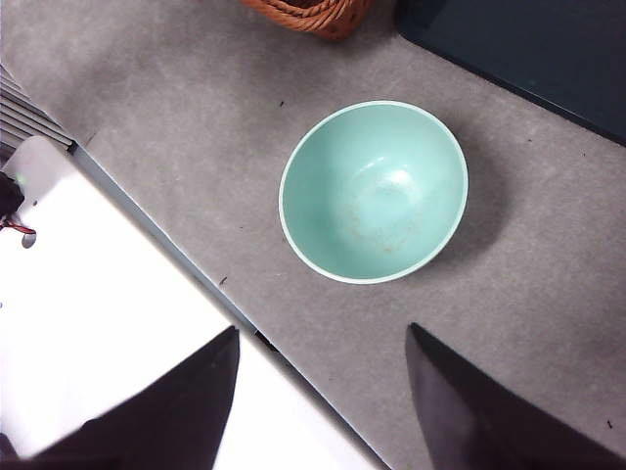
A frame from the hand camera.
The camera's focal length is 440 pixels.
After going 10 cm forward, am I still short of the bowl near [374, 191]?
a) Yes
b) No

a)

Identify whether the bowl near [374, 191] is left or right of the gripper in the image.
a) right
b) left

a)

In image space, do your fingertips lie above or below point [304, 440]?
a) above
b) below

a)

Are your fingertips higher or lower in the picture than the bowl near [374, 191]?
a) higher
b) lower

b)

